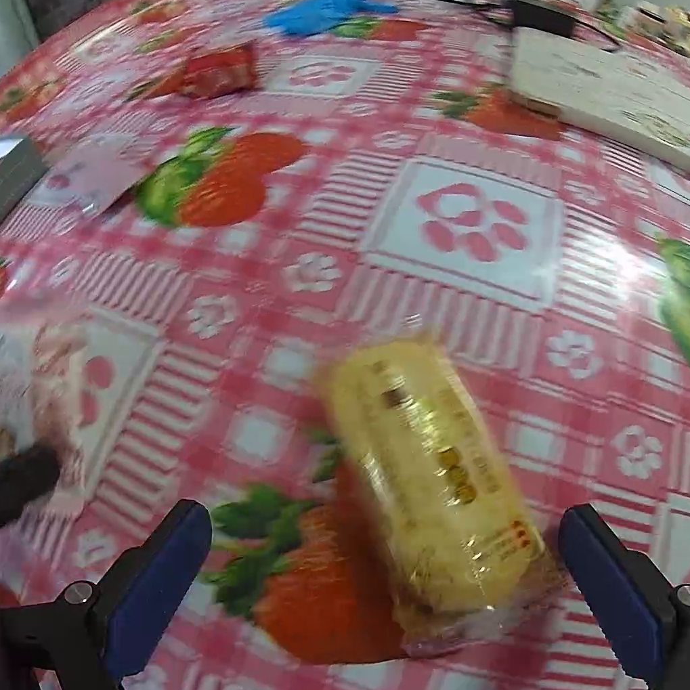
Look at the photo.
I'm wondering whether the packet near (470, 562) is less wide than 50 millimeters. Yes
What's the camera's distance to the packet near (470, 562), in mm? 95 millimeters
